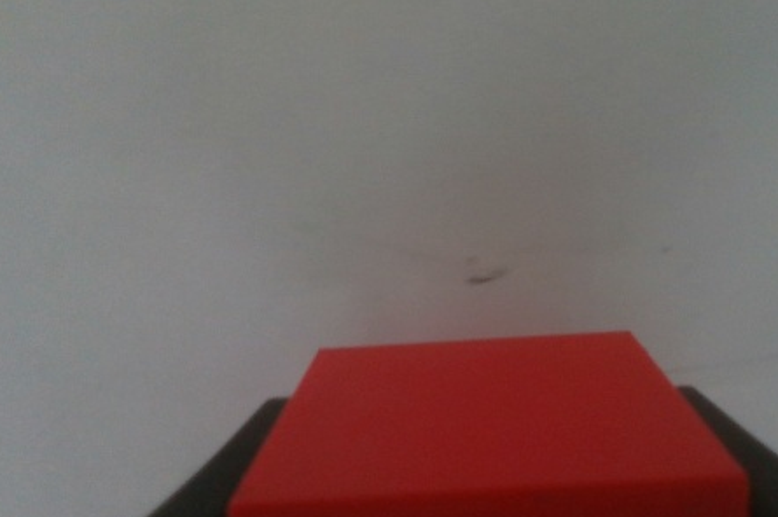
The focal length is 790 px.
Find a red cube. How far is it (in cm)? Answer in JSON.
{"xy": [488, 454], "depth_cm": 8.3}
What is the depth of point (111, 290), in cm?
13.7
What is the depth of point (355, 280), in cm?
14.1
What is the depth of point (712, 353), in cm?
15.3
